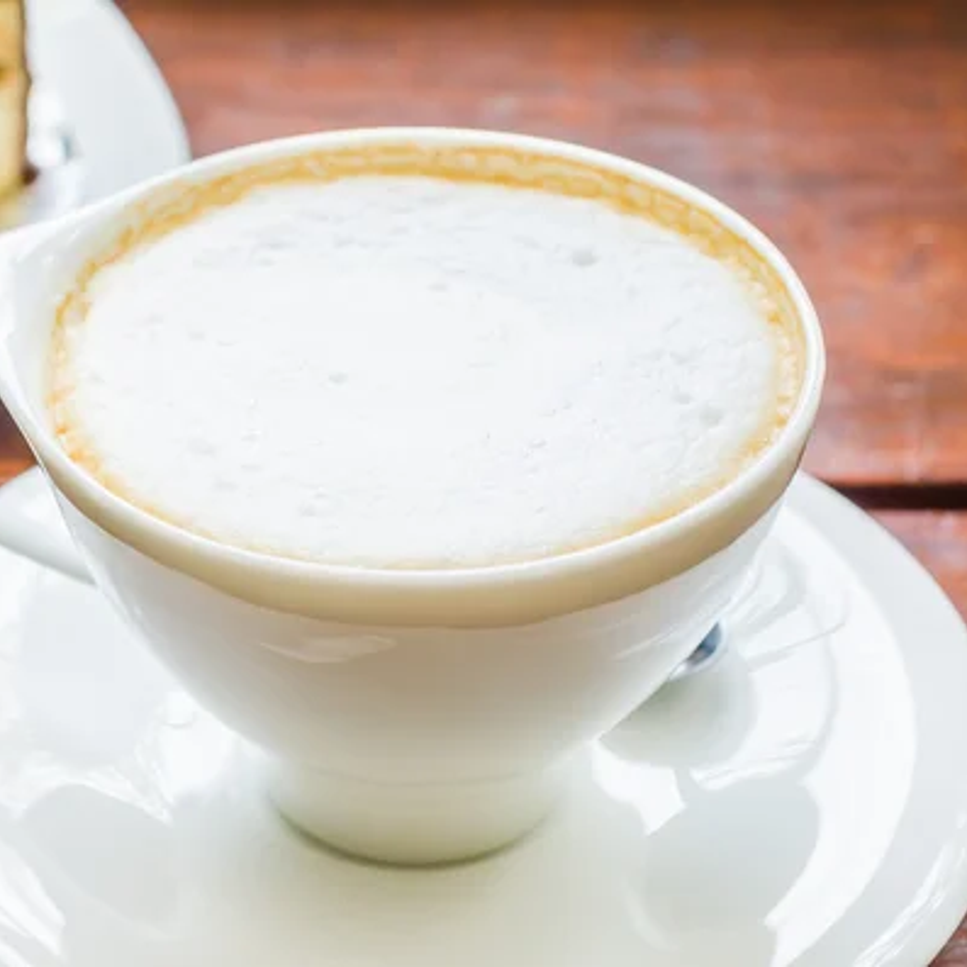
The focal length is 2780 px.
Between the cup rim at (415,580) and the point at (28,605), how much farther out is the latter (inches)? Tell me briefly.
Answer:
It's 3.8 inches farther away.
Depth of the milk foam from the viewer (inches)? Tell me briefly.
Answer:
Somewhere near 13.6 inches.
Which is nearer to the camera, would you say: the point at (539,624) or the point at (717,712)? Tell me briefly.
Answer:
The point at (539,624) is nearer the lens.
